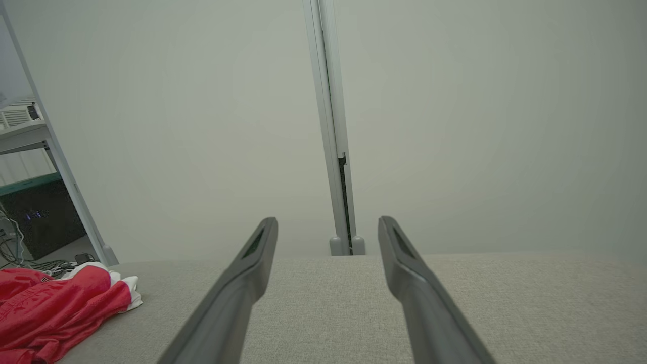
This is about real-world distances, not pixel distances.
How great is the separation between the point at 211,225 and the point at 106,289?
0.481 meters

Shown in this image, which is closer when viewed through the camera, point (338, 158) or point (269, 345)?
point (269, 345)

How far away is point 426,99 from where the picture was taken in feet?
1.972

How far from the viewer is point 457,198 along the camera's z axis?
2.152 feet

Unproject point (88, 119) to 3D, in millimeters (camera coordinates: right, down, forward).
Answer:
(-766, -204, 788)

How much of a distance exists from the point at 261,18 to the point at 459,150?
59.9 centimetres

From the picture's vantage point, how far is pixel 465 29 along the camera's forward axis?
541 mm

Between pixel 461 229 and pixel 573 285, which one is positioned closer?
pixel 573 285

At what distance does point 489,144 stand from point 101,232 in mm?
1330

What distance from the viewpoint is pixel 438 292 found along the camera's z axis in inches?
2.82

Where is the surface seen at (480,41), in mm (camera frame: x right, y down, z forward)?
(357, -315, 543)

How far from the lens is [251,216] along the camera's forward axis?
0.793m

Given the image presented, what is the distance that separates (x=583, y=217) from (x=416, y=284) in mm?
831

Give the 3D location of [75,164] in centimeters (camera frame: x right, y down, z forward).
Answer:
(-87.5, -6.2, 85.2)

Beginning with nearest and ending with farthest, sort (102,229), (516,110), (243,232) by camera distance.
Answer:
1. (516,110)
2. (243,232)
3. (102,229)

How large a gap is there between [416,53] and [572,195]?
527 mm

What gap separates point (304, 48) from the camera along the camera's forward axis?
621 millimetres

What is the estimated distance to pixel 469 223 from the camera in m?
0.668

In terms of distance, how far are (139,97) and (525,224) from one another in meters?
1.152

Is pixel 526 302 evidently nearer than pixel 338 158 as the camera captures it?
Yes

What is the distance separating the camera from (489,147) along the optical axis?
1.981ft

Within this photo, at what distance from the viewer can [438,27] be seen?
55.1 centimetres

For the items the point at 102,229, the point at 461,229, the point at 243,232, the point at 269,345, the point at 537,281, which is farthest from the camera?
the point at 102,229
